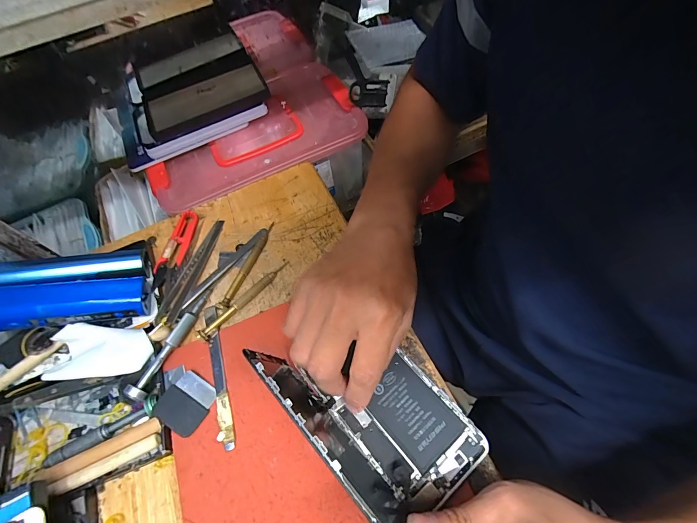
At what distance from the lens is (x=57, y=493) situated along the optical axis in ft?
0.84

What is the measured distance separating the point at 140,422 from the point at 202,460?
2.50 inches

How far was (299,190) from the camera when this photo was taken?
15.60 inches

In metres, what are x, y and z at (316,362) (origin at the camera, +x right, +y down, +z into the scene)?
(-0.021, 0.067, 0.223)

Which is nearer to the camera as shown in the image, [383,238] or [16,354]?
[383,238]

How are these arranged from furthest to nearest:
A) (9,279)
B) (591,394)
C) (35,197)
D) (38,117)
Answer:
(38,117) > (35,197) > (591,394) > (9,279)

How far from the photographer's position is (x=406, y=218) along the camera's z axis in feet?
0.95

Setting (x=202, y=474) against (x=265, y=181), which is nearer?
(x=202, y=474)

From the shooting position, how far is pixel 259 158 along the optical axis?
0.47m

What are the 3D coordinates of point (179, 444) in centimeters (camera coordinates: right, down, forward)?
(-13.7, 14.8, 27.2)

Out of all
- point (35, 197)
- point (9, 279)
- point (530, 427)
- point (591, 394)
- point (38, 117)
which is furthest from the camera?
point (38, 117)

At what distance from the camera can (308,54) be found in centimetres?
57.2

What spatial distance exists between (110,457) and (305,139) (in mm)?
411

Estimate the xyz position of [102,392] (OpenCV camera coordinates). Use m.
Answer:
(-0.219, 0.117, 0.299)

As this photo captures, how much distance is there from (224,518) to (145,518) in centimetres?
6.4

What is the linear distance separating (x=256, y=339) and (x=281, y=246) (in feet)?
0.35

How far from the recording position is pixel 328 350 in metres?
0.23

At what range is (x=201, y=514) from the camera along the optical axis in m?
0.25

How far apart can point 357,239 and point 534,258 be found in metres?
0.18

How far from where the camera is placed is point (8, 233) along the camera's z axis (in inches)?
12.16

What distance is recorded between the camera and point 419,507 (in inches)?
9.22

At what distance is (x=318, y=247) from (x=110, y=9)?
0.799ft
